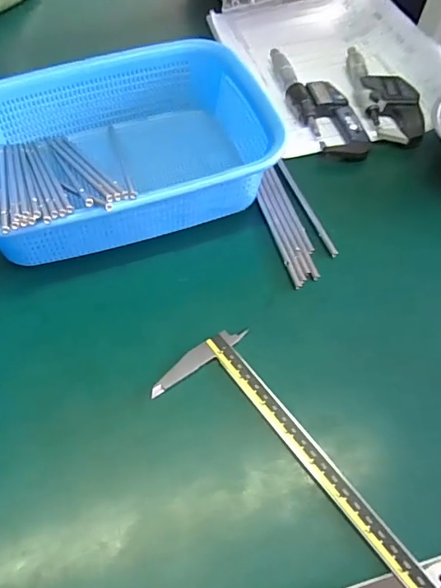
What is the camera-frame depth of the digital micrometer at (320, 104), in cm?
50.1
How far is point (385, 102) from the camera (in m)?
0.48
